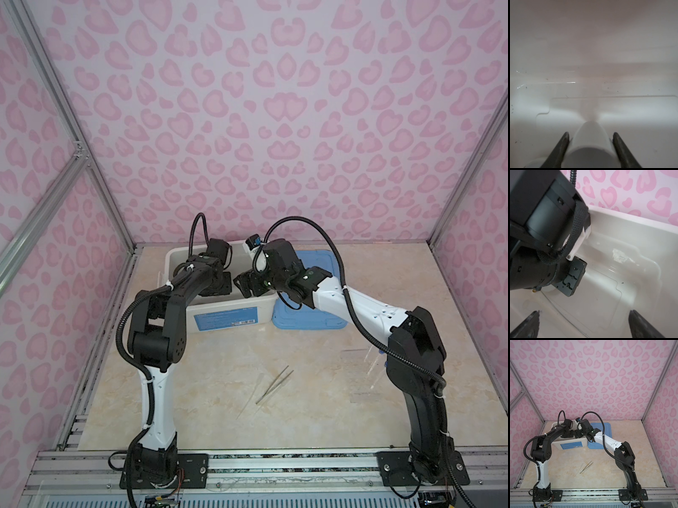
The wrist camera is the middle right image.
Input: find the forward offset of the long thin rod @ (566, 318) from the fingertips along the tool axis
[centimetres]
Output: 10.9
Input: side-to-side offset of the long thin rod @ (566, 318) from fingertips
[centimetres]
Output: 4.4 to the left
